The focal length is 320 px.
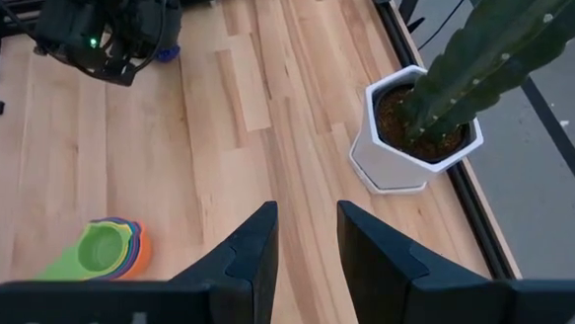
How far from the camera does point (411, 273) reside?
0.061 m

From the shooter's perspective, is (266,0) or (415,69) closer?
(415,69)

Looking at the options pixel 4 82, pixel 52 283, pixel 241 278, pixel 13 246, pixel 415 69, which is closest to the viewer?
pixel 52 283

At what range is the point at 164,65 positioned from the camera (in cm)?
57.8

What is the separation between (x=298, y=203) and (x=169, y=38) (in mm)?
301

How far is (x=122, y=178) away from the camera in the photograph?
49.9cm

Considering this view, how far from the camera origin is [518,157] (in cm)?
147.6

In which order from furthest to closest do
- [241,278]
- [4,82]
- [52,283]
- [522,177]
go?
[522,177], [4,82], [241,278], [52,283]

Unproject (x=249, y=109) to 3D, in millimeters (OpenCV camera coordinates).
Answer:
(-66, -91, 547)

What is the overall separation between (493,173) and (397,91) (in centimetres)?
130.4

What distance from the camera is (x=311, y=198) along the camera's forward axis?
0.493 m

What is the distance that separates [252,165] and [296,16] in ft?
1.052

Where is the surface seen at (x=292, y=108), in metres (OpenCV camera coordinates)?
(0.008, -0.092, 0.549)

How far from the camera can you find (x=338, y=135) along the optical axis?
0.532m

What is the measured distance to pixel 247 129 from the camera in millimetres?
533

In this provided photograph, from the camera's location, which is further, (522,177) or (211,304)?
(522,177)

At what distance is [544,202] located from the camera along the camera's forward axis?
1.399m

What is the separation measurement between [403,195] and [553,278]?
4.107ft

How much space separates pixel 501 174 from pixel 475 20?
4.758 ft

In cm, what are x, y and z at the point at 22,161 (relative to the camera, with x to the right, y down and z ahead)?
(-43.3, -0.1, 50.6)

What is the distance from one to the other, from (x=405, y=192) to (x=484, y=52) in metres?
0.264

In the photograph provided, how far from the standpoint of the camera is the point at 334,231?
0.475 m

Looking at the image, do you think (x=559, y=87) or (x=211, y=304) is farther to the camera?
(x=559, y=87)
